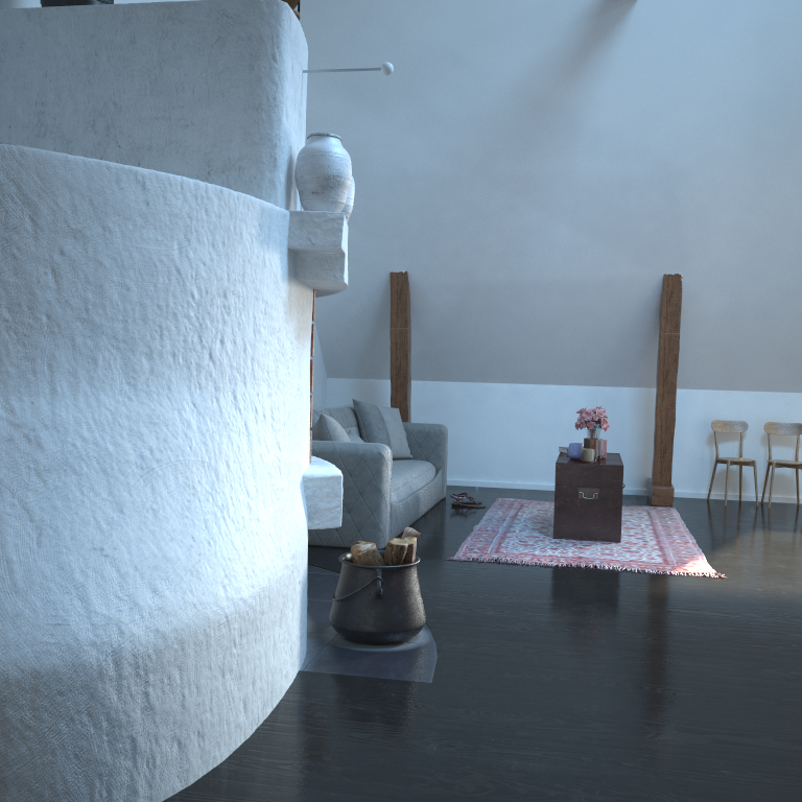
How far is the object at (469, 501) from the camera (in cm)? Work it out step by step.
Opposite edges: (451, 504), (485, 505)
Real span ~ 26.1 cm
Span in the image = sqrt((485 - 451)**2 + (505 - 504)**2) = 34 px
Focal length ~ 930 px
Depth = focal length * real span / span in the image = 930 * 26.1 / 34 = 713.9 cm
